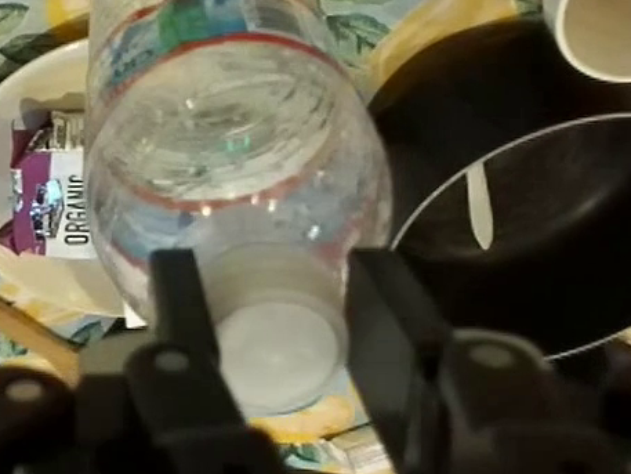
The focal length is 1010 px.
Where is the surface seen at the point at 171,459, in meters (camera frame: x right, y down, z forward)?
(-0.014, 0.022, 0.099)

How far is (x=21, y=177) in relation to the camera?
510 mm

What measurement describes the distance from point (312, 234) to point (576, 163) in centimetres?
47.8

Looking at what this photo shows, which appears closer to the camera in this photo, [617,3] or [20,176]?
[617,3]

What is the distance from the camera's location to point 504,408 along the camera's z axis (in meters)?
0.124

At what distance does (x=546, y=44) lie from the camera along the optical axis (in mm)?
544

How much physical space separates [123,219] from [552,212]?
0.501 m

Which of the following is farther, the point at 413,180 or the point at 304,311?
the point at 413,180

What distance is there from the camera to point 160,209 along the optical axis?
0.192 metres

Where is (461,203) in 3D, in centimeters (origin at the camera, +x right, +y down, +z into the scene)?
(8.5, -2.1, 64.5)

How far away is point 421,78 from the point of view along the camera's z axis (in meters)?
0.560

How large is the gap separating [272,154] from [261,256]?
0.024 metres

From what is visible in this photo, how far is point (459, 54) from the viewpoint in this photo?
55.2 centimetres

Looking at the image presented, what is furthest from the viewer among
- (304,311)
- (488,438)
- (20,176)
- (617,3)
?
(20,176)

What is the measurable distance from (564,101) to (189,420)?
1.383ft

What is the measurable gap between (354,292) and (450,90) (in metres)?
0.386

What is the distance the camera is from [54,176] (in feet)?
1.698

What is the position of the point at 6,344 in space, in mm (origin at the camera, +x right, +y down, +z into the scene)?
(-216, 77, 691)

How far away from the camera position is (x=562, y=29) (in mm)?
445

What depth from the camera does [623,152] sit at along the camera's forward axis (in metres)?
0.632

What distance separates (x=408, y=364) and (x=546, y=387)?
21 mm

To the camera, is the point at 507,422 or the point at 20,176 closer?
the point at 507,422

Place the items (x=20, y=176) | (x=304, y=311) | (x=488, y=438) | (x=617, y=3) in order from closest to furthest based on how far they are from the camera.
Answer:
(x=488, y=438), (x=304, y=311), (x=617, y=3), (x=20, y=176)
